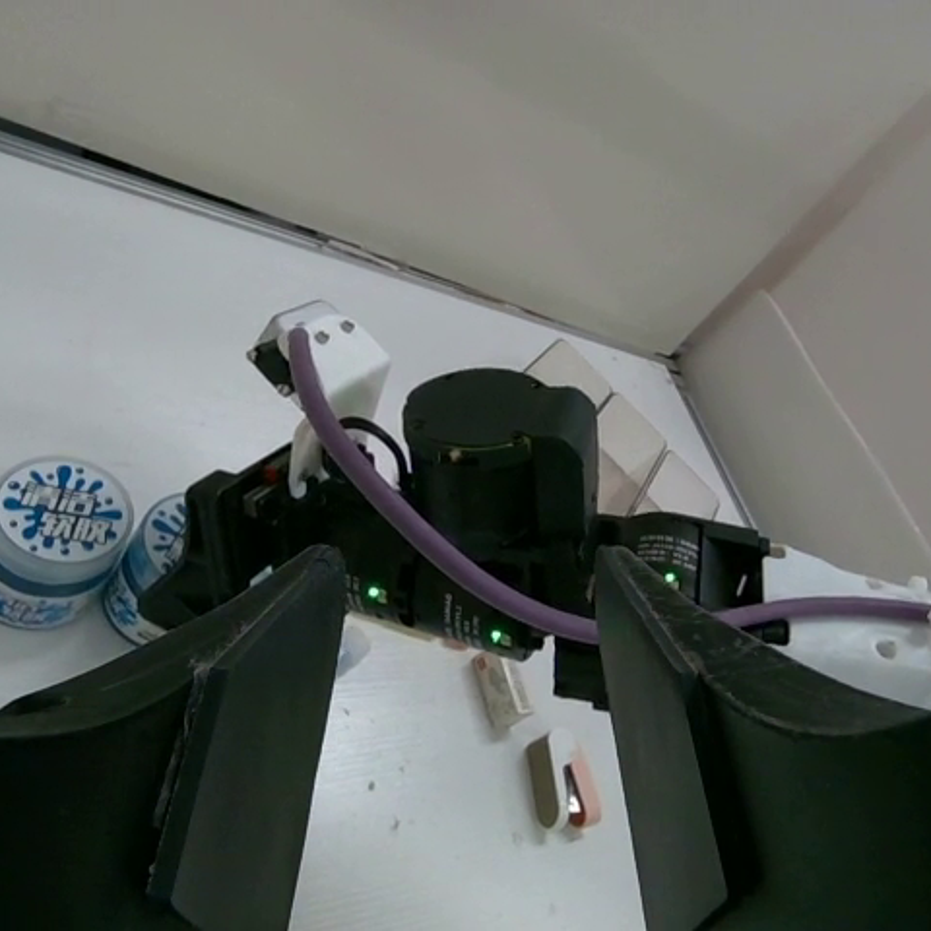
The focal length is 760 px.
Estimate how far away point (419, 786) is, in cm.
47.3
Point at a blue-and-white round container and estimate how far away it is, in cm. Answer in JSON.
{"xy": [59, 518], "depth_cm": 36.4}
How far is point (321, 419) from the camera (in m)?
0.261
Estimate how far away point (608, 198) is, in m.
0.843
